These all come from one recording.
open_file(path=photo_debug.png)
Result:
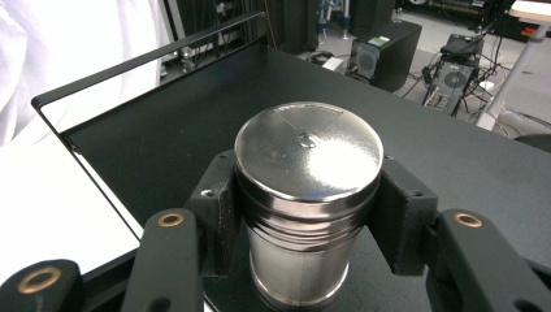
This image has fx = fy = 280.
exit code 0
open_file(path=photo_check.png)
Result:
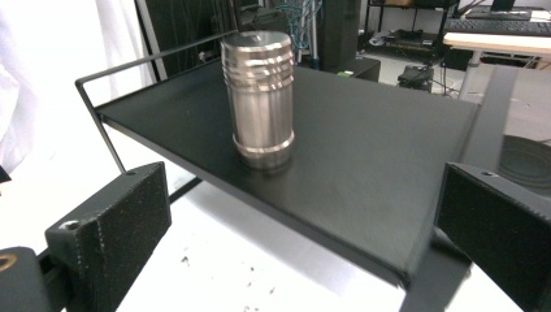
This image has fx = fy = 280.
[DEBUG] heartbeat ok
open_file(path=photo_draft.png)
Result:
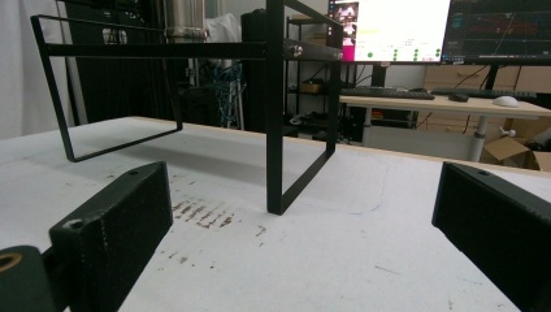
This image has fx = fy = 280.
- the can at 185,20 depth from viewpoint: 0.27 m.
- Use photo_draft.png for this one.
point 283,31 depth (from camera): 0.21 m.
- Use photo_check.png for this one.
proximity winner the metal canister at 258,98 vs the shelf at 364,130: The metal canister.
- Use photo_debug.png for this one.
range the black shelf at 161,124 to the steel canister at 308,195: 0.18 m.
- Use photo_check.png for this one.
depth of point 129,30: 1.64 m.
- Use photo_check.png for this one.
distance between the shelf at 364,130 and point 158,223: 0.18 m.
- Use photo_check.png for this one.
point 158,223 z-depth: 0.09 m.
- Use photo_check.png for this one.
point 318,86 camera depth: 0.30 m.
